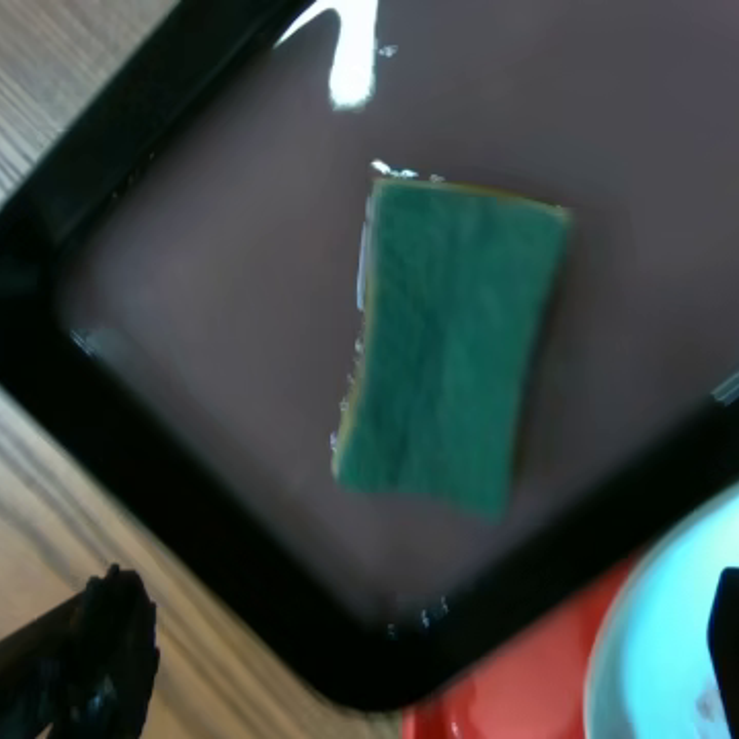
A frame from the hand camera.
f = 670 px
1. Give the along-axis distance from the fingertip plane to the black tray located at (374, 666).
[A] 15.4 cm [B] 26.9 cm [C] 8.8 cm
C
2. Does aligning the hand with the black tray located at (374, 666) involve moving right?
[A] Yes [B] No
B
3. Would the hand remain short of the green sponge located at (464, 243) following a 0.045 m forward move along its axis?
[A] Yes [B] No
A
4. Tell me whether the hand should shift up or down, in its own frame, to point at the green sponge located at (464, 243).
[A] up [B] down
A
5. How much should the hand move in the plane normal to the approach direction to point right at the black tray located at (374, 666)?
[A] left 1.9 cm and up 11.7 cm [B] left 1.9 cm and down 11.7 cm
B
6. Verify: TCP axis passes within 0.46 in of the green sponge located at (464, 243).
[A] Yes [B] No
B
